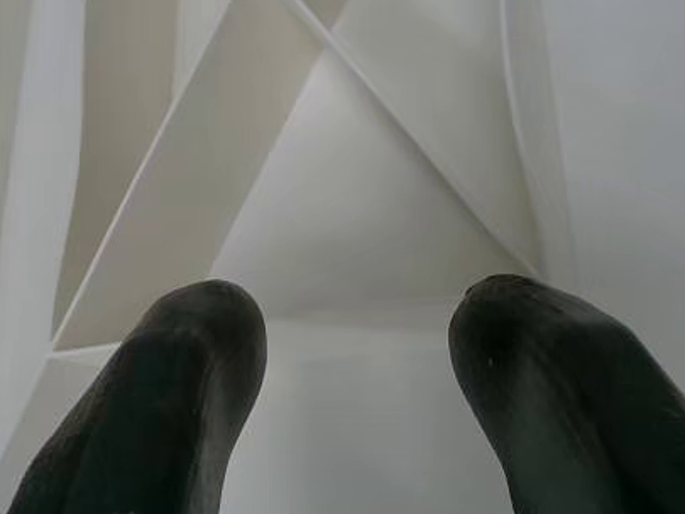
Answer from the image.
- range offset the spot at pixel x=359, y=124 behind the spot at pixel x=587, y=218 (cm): 3.3
